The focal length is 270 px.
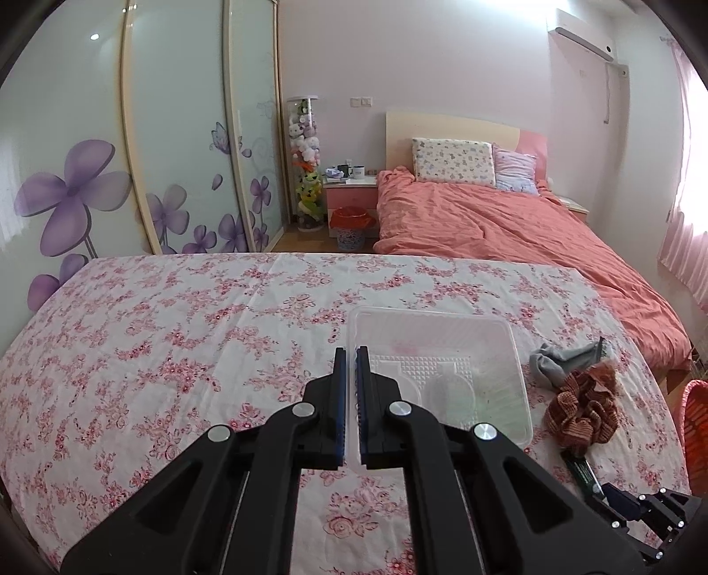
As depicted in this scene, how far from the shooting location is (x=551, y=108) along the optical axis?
5.197 ft

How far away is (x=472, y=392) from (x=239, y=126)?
1.767 meters

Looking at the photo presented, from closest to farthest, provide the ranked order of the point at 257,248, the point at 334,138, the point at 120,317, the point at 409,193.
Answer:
the point at 120,317 → the point at 409,193 → the point at 257,248 → the point at 334,138

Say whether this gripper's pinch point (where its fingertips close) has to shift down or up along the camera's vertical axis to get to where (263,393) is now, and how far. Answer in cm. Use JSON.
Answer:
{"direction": "down", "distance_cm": 6.0}

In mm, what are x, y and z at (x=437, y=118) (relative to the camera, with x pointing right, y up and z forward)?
(681, 1373, 1815)

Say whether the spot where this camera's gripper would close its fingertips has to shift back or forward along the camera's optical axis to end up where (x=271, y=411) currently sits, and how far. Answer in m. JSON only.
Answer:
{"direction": "forward", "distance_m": 0.080}

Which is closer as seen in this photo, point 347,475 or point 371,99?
point 347,475

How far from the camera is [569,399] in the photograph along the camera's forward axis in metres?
0.168

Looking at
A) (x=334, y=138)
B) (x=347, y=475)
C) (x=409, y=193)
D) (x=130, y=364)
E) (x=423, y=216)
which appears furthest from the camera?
(x=334, y=138)

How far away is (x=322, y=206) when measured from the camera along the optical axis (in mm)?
2219

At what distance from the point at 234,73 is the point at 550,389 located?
1901mm

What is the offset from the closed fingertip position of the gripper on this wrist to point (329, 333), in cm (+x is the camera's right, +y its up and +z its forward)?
(-2.5, -1.3, 16.0)

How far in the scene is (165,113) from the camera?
0.762 metres

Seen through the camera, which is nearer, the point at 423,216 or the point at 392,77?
the point at 423,216

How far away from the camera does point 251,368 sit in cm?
24.9

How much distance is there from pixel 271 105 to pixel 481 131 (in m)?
1.719

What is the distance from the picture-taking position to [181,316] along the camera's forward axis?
0.311 m

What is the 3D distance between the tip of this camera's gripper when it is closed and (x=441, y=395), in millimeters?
54

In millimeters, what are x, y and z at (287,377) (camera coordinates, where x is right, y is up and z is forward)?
(-61, -83, 242)

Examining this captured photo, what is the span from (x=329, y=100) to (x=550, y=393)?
238.4 cm

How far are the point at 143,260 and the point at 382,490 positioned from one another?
23.55 inches

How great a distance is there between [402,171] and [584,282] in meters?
1.820

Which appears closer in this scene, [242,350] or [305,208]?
[242,350]

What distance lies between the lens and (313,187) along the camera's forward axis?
2.119 m

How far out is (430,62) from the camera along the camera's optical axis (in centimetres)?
158.7

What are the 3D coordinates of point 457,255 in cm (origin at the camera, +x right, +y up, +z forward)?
(38.9, 12.3, 96.3)

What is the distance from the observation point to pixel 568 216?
143.6 cm
